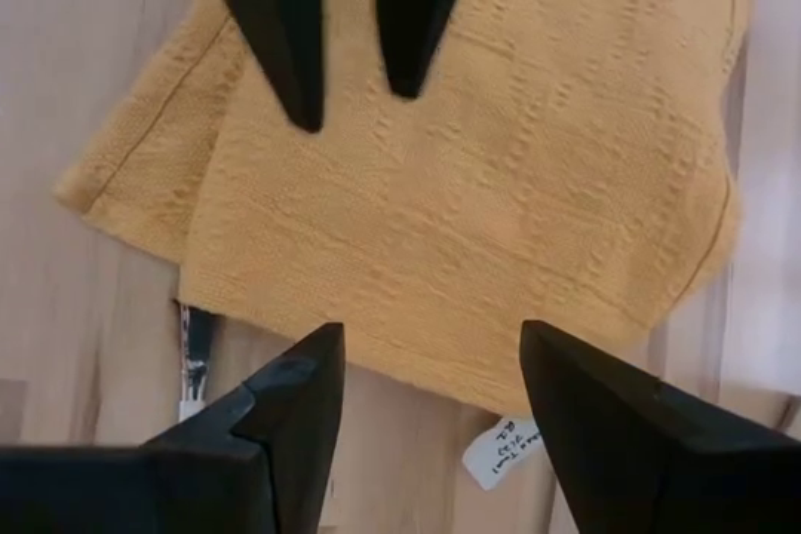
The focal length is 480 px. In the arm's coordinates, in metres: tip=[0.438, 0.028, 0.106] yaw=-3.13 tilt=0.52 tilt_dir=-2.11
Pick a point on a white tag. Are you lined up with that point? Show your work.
White tag: at (502, 447)
Where the gripper would land: (342, 327)
Gap right in the picture ≈ 0.083 m
Gap up in the picture ≈ -0.061 m
Picture right, in the arm's axes = (cos(yaw), sin(yaw)) = (cos(-3.13), sin(-3.13)) = (-1.000, -0.012)
Picture up, in the arm's axes = (-sin(yaw), cos(yaw)) = (0.012, -1.000)
Move = gap right × picture right + gap up × picture up = 0.083 × (-1.000, -0.012) + (-0.061) × (0.012, -1.000) = (-0.084, 0.060) m
Goal = tip + move = (0.438, 0.028) + (-0.084, 0.060) = (0.354, 0.088) m
Length of the move = √((-0.084)² + 0.060²) = 0.103 m
Lined up (within 0.02 m)? 0.103 ≥ 0.02, so no
